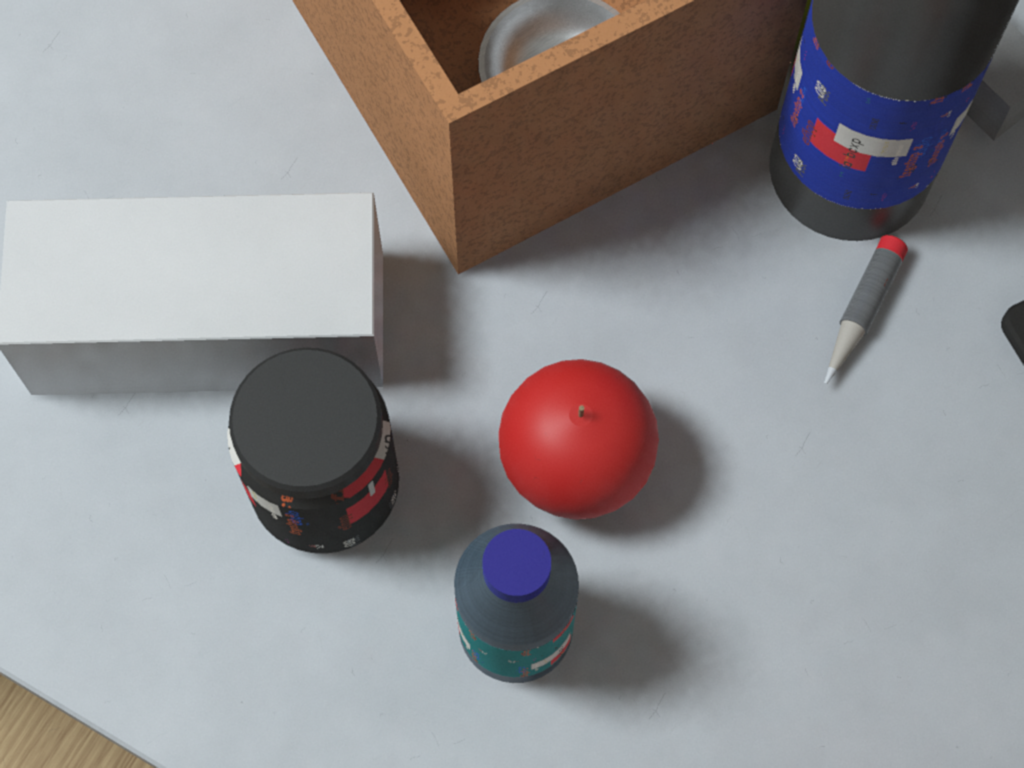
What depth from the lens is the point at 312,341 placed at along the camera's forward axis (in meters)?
0.93

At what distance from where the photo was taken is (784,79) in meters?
1.02

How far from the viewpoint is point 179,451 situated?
3.220 ft

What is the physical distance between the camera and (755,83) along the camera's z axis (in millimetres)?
1002

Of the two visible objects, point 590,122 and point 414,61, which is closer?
point 414,61

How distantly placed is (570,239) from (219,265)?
195 millimetres

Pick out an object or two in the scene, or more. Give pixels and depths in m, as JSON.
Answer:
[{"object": "bottle", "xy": [516, 602], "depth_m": 0.840}, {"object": "box", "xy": [186, 289], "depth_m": 0.933}]

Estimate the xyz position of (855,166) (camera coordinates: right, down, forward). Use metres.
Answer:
(0.169, -0.107, 0.944)

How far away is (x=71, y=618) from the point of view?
95.1 centimetres

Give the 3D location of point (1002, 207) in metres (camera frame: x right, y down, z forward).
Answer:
(0.264, -0.095, 1.030)

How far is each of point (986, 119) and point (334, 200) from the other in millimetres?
359

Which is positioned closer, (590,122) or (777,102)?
(590,122)

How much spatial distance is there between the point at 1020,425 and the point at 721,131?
0.729 feet

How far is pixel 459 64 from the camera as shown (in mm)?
1056

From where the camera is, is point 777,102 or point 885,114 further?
point 777,102

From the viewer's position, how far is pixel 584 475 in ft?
2.99

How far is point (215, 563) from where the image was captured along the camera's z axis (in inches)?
37.84

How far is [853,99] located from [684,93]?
10.4 centimetres
